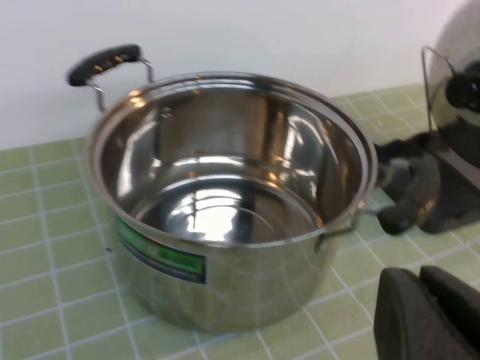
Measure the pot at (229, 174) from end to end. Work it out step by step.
Actual span ≈ 24.5 cm
Edge pixels: (121, 267), (340, 110)
Apparent span = √((340 − 121)² + (267 − 110)²) = 269 px
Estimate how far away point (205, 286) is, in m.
0.339
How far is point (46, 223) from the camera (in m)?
0.480
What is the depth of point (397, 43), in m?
0.657
